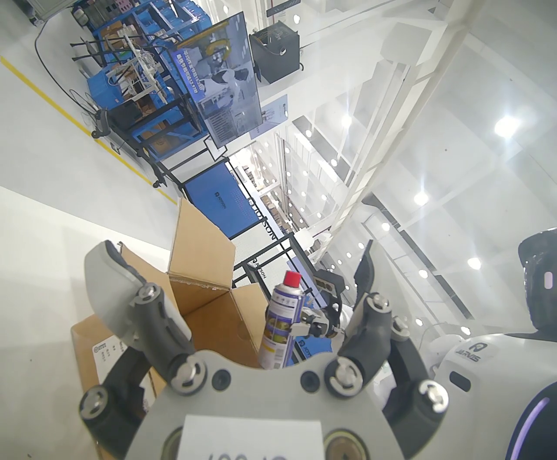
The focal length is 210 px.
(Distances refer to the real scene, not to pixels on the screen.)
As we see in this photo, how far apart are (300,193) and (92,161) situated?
18.652 feet

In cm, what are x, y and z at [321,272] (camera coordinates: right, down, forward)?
(12.4, 8.5, 46.3)

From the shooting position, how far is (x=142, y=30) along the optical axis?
109.27 inches

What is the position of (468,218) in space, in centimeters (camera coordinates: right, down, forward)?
(411.6, -31.0, 401.0)

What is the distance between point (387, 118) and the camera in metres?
4.070

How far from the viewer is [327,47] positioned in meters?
3.125

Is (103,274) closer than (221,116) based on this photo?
Yes

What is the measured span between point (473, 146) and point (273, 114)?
363.2 centimetres

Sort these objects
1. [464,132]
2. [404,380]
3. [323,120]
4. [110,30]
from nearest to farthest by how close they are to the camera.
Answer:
1. [404,380]
2. [110,30]
3. [464,132]
4. [323,120]

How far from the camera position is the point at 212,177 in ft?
12.966

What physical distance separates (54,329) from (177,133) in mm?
3226

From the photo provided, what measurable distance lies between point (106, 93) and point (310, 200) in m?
5.568

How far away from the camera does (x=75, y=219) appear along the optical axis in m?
0.384

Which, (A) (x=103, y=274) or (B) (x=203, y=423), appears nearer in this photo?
(B) (x=203, y=423)

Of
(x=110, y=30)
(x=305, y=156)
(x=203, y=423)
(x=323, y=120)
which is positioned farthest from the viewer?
(x=305, y=156)

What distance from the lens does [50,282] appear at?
27.8 cm

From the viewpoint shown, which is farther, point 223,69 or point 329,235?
point 329,235

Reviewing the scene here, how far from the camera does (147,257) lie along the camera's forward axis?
1.810 ft

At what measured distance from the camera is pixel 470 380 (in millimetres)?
352

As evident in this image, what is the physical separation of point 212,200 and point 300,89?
8.014 ft

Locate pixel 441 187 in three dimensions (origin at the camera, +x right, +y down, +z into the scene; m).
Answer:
(3.714, -0.970, 4.251)

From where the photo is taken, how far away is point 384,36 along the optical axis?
3.354 metres

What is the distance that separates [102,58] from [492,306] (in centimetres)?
822.7
